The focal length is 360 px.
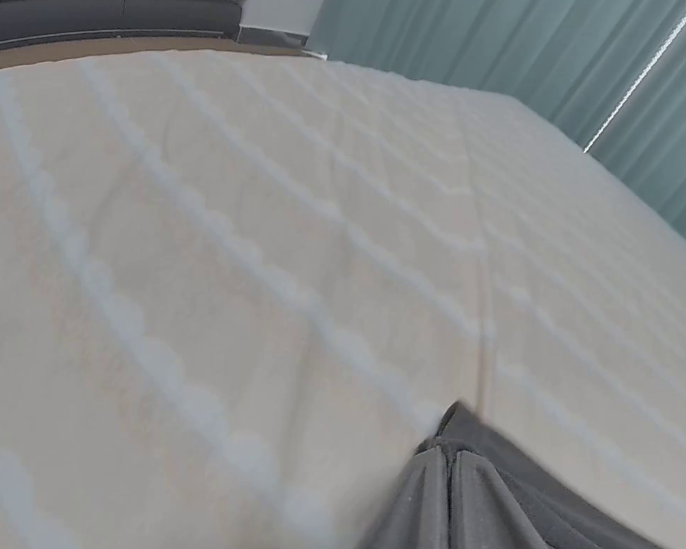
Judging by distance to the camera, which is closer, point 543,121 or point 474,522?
point 474,522

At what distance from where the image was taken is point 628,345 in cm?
28.1

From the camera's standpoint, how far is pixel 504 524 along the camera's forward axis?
6.0 centimetres

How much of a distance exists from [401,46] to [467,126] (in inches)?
54.86

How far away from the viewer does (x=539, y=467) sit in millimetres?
163

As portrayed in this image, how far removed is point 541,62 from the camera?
4.039 feet

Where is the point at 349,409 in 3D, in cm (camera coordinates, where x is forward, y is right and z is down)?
(16.8, 0.1, 6.3)

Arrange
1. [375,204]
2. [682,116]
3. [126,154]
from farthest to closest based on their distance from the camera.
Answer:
[682,116]
[375,204]
[126,154]

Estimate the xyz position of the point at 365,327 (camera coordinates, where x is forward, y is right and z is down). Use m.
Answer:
(0.205, 0.012, 0.030)

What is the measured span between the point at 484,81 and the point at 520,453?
1.671 metres

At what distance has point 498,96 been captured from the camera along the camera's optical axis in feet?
3.117

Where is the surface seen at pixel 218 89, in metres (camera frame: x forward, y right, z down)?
(0.339, -0.128, -0.176)

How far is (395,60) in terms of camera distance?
1.692 meters

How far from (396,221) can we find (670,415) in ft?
1.009

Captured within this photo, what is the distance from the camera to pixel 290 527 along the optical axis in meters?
0.126

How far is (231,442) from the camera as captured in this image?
14.2 cm

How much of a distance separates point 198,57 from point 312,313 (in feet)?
1.115

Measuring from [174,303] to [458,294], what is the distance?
0.178 meters

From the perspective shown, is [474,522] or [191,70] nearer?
[474,522]

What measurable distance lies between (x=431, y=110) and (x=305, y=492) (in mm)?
569

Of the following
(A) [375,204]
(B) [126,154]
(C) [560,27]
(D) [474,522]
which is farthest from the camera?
(C) [560,27]

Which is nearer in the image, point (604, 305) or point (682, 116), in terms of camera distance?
point (604, 305)

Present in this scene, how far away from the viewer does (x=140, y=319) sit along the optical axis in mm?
166
